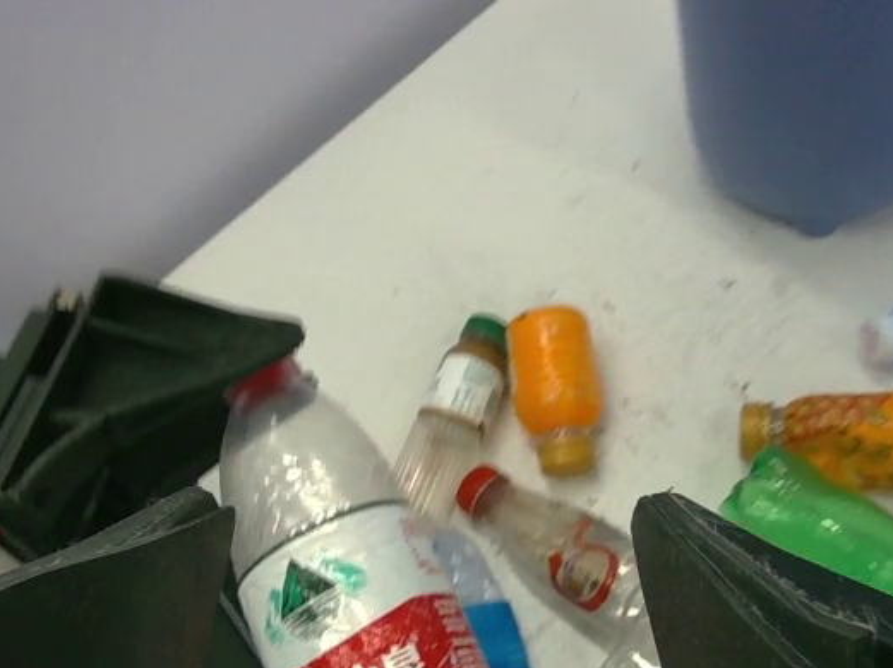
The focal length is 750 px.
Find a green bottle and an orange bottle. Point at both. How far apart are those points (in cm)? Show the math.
Green bottle: at (839, 533), depth ≈ 41.9 cm
Orange bottle: at (554, 386), depth ≈ 51.7 cm
Offset across the image ≈ 17.1 cm
Depth offset = 51.7 - 41.9 = 9.8 cm
Distance = √(offset across the image² + depth offset²) = √(17.1² + 9.8²) = 19.7 cm
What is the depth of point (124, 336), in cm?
27.8
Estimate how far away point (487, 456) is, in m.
0.567
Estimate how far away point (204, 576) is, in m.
0.136
